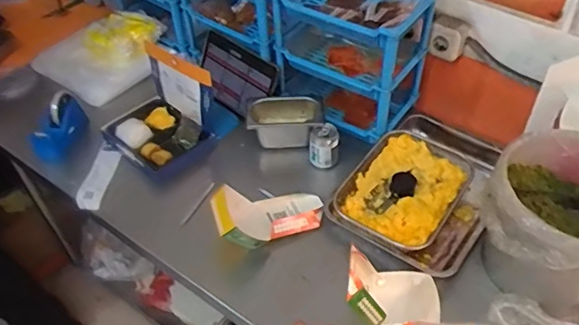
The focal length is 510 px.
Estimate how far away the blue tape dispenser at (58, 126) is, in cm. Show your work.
Opposite edges: (76, 99), (39, 157)
Real span ≈ 16.4 cm
Span in pixels = sqrt((76 - 39)^2 + (157 - 99)^2) = 69 px
Depth = focal length * real span / span in pixels = 510 * 16.4 / 69 = 121.2 cm
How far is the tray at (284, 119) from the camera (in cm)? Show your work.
Opposite edges: (246, 122), (323, 122)
Real span ≈ 18.3 cm
Span in pixels = 323 - 246 = 77 px
Depth = focal length * real span / span in pixels = 510 * 18.3 / 77 = 121.2 cm
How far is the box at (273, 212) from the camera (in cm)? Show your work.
Opposite edges: (210, 204), (322, 217)
Real span ≈ 22.6 cm
Span in pixels = sqrt((322 - 210)^2 + (217 - 204)^2) = 113 px
Depth = focal length * real span / span in pixels = 510 * 22.6 / 113 = 102.0 cm
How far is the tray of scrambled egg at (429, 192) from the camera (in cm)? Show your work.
Opposite edges: (434, 142), (374, 236)
Real span ≈ 23.5 cm
Span in pixels = sqrt((434 - 374)^2 + (236 - 142)^2) = 112 px
Depth = focal length * real span / span in pixels = 510 * 23.5 / 112 = 107.0 cm
